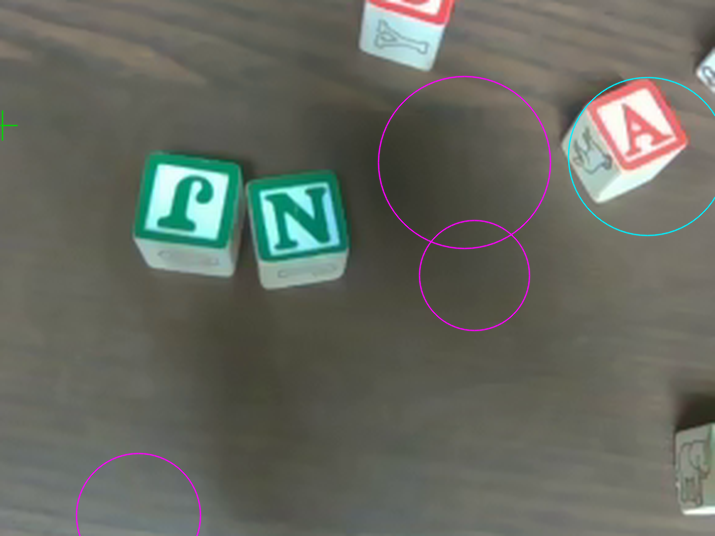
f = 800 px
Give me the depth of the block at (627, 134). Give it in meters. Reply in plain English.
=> About 0.280 meters from the camera.
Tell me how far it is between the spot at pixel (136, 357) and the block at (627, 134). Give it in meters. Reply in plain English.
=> Best guess: 0.187 meters.
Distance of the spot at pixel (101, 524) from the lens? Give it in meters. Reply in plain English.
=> Looks like 0.258 meters.
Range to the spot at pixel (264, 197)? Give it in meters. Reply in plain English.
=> I'd say 0.263 meters.
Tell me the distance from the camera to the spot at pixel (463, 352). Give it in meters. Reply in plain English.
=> 0.284 meters.
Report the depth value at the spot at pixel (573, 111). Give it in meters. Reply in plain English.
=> 0.316 meters from the camera.
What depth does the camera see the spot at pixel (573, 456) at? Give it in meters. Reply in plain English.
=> The depth is 0.275 meters.
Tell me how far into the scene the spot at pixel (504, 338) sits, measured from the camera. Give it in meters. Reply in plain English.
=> It's roughly 0.286 meters from the lens.
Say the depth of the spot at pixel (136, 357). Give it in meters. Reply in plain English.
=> Estimated at 0.276 meters.
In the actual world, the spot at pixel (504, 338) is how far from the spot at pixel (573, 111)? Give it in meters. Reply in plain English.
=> The distance is about 0.098 meters.
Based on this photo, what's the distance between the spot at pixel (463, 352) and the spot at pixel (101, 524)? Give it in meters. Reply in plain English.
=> ~0.133 meters
